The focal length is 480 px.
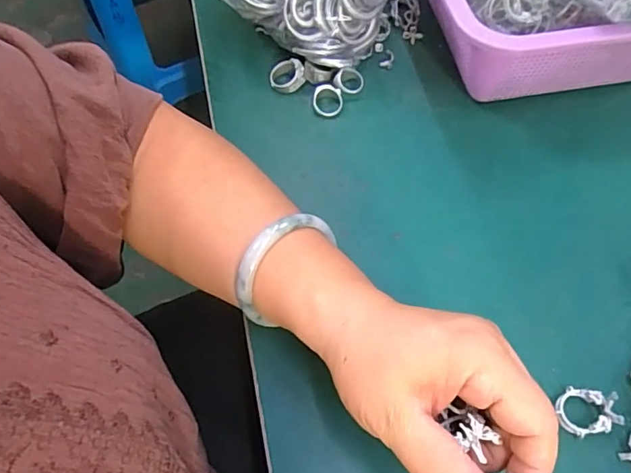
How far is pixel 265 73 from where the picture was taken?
39.8 cm

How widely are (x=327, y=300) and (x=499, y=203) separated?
0.17 meters

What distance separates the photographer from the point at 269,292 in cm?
24.5

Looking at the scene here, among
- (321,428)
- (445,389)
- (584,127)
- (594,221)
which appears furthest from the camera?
(584,127)

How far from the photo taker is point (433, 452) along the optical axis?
0.18 meters

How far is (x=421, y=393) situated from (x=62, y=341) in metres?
0.15

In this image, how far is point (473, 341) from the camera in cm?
19.4

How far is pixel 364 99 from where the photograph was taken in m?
0.39

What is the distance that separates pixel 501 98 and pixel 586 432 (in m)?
0.25

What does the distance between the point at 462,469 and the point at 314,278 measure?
0.11 m

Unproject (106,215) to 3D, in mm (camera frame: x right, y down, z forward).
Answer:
(-113, -11, 266)

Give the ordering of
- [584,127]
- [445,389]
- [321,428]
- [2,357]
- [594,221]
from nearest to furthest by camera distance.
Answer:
[2,357], [445,389], [321,428], [594,221], [584,127]

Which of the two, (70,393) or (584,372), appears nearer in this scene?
(70,393)

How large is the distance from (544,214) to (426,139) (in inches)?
3.97

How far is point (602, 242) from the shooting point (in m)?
0.32

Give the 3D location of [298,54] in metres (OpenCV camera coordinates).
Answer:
(-0.012, -0.141, 0.386)

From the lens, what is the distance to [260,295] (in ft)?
0.83

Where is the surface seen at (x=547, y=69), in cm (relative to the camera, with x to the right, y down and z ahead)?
(16.2, -11.5, 33.6)

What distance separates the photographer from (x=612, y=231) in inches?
12.82

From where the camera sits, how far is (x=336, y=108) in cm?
38.2

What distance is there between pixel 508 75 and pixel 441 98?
5.9 cm

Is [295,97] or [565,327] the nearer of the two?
[565,327]

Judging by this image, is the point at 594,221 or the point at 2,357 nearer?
the point at 2,357
